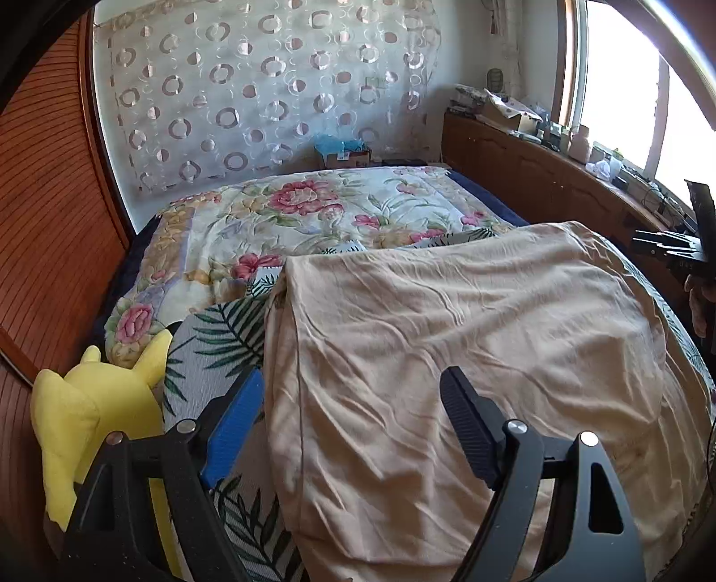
Of the wrinkled beige garment at pixel <448, 358> and point <490, 194>, which lies nearer to the camera?

The wrinkled beige garment at pixel <448, 358>, it seems.

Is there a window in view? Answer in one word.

Yes

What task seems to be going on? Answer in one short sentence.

A beige cloth item is being spread out or folded on a bed.

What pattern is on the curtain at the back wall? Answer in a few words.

Rings and dots

